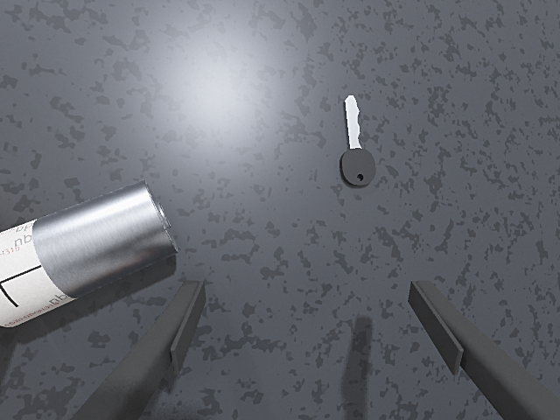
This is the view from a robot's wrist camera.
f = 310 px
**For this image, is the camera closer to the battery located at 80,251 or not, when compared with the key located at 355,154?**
yes

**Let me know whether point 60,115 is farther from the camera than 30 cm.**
no

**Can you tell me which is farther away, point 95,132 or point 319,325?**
point 319,325

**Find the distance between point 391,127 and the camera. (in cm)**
18.3

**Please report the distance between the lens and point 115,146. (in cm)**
14.1

